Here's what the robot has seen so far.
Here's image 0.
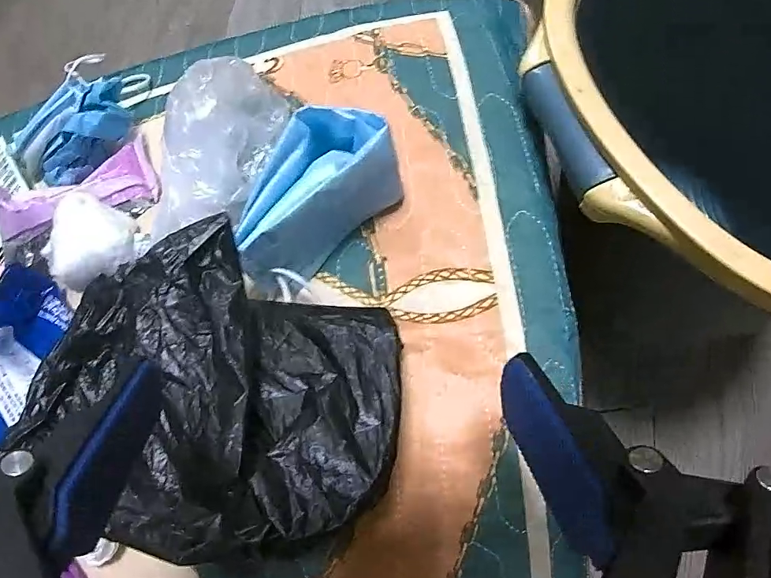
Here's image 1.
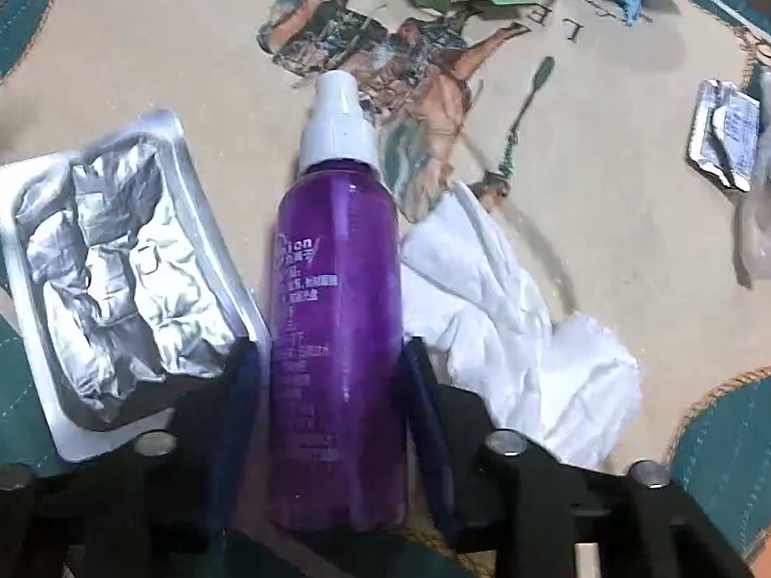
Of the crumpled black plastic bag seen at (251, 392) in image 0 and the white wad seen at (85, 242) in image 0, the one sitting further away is the white wad.
